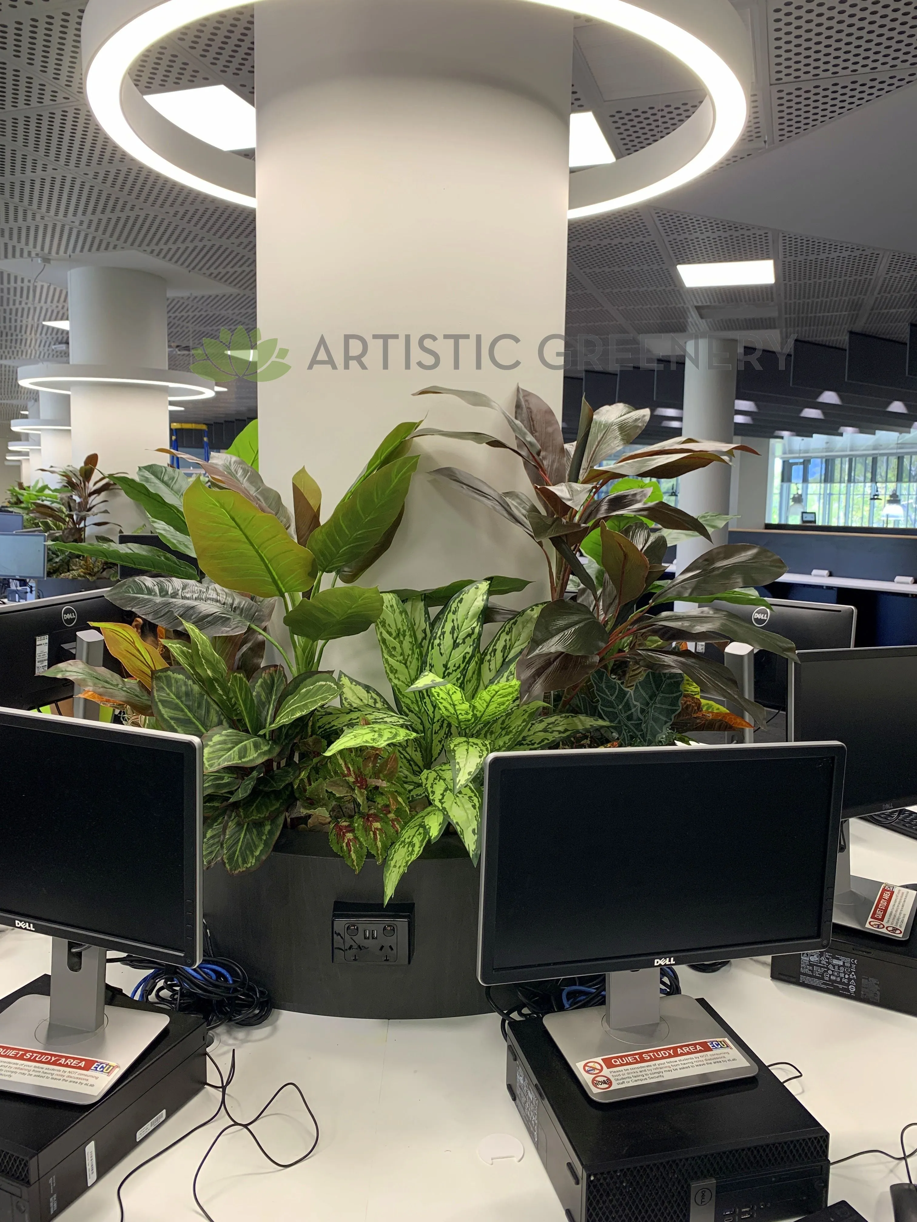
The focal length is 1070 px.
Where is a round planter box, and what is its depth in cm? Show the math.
Position in the image: (302, 931)
Edges: (204, 907), (476, 951)
Size in pixels = sqrt((476 - 204)^2 + (951 - 907)^2) = 276 px
Actual size: about 42.8 cm
Distance from the camera = focal length * actual size / size in pixels = 1070 * 42.8 / 276 = 165.9 cm
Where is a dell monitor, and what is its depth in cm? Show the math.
Position in the image: (654, 886)
Edges: (482, 981), (841, 776)
Size in pixels = sqrt((841 - 482)^2 + (981 - 776)^2) = 413 px
Actual size: about 55.6 cm
Distance from the camera = focal length * actual size / size in pixels = 1070 * 55.6 / 413 = 144.0 cm
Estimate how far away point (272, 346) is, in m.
1.994
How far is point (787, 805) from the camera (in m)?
1.467
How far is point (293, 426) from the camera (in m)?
1.996
